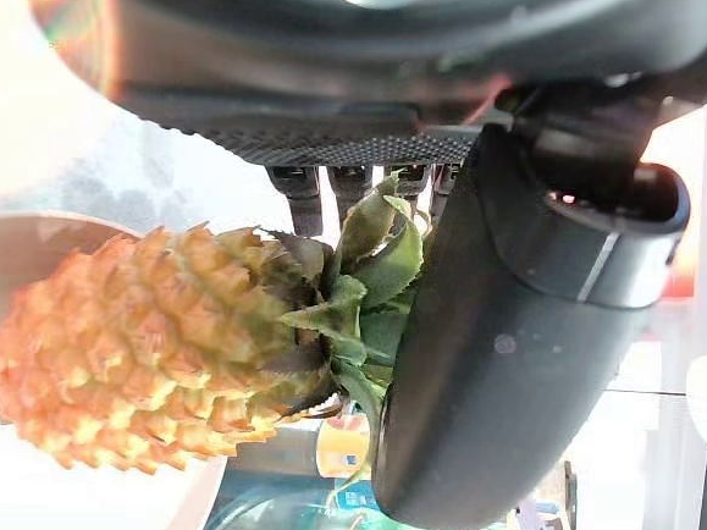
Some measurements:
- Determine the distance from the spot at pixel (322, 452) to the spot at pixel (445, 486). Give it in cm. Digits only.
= 35.2
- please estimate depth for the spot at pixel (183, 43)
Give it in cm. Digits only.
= 5.1
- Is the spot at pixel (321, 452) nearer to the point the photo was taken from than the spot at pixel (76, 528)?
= no
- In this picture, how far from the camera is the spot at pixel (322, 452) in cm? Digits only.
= 39.2
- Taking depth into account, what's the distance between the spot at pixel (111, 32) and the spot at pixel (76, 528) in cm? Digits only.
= 20.6
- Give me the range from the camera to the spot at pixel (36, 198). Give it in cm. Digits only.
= 18.4
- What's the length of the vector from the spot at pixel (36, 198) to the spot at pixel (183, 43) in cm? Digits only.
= 18.3
